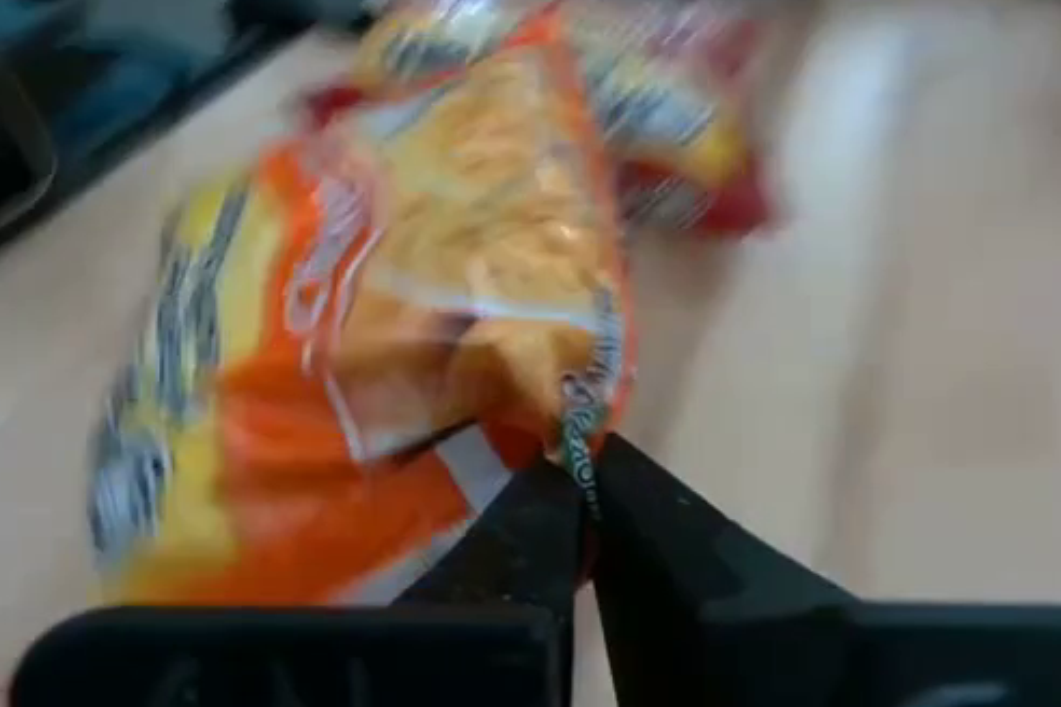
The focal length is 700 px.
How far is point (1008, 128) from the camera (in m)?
0.275
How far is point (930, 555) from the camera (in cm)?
15.6
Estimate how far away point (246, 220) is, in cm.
13.1
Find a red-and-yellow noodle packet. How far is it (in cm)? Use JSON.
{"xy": [393, 307], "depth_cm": 10.0}
